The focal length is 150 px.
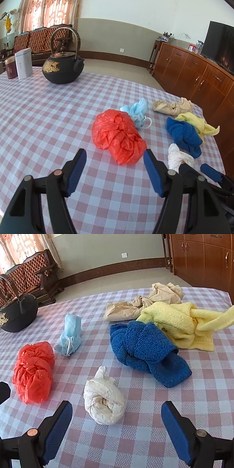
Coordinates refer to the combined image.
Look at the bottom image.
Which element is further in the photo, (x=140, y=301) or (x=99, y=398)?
(x=140, y=301)

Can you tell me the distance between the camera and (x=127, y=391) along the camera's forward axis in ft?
0.521

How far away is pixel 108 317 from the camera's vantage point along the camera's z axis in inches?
9.56

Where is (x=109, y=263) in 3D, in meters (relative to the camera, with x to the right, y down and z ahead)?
(-0.122, -1.471, 2.149)

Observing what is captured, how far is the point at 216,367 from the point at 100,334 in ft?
0.620

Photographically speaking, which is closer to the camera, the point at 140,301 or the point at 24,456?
the point at 24,456

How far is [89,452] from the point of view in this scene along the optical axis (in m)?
0.116

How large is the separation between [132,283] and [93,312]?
1.626 m

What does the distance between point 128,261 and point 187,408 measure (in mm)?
2545

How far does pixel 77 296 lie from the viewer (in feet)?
5.925

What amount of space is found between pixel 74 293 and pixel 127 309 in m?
1.963

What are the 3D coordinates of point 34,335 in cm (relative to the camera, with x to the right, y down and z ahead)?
(-20.8, -4.4, 32.6)

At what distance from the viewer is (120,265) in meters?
2.165

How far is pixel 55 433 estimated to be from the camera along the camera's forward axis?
7.3cm

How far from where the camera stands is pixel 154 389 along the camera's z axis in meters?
0.153

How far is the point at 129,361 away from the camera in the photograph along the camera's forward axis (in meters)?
0.167

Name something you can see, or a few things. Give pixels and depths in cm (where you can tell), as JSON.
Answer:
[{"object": "crumpled blue face mask", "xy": [70, 335], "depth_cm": 22.1}, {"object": "white paper wad", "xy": [105, 402]}, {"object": "yellow towel", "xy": [186, 324], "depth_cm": 15.9}, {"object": "beige cloth", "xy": [138, 305], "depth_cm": 24.6}, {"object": "blue towel", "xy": [145, 348], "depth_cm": 14.8}, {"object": "checked tablecloth", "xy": [222, 414], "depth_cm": 10.9}]

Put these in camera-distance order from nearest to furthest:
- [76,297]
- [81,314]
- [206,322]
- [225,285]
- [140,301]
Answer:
[206,322] → [140,301] → [81,314] → [225,285] → [76,297]
